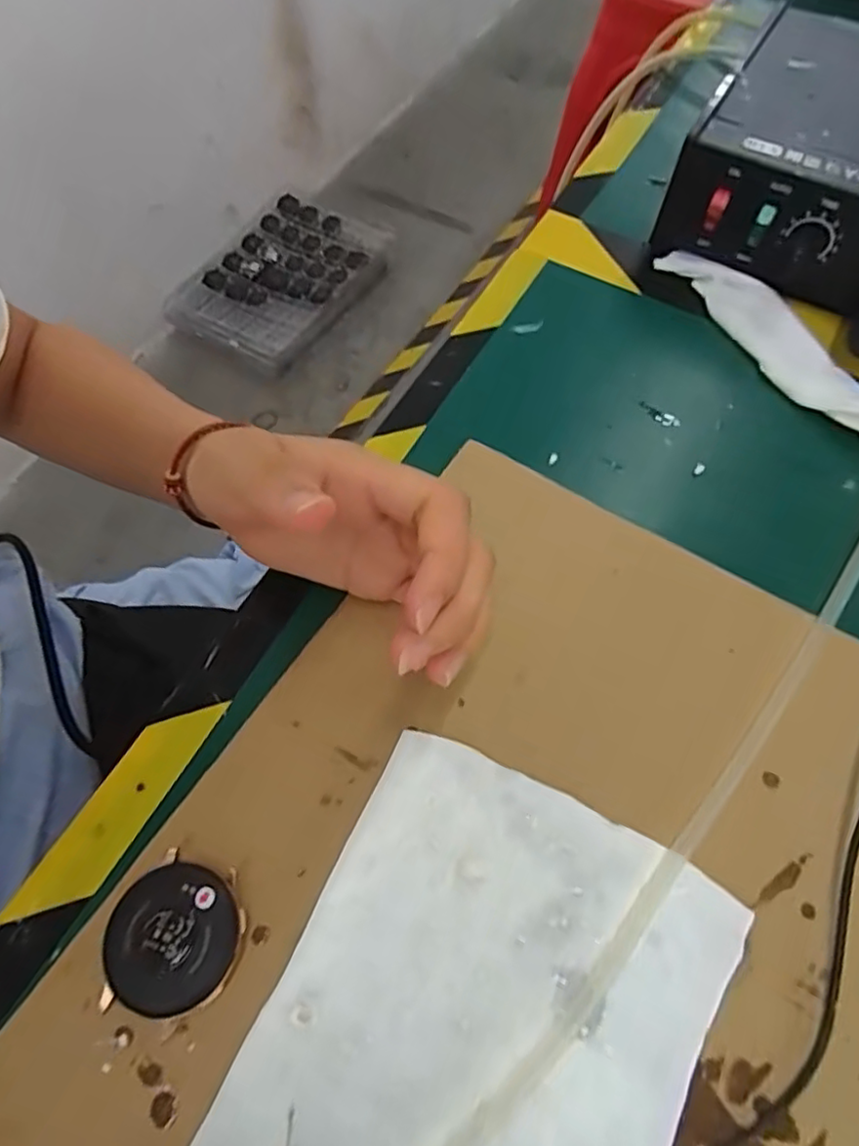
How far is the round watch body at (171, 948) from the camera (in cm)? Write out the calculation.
Endpoints: (176, 857), (175, 1017)
Actual size ≈ 5.2 cm
Size in the image = √((176 − 175)² + (1017 − 857)²) = 160 px
Focal length ≈ 630 px
Distance = focal length × actual size ÷ size in the image = 630 × 5.2 ÷ 160 = 20.5 cm
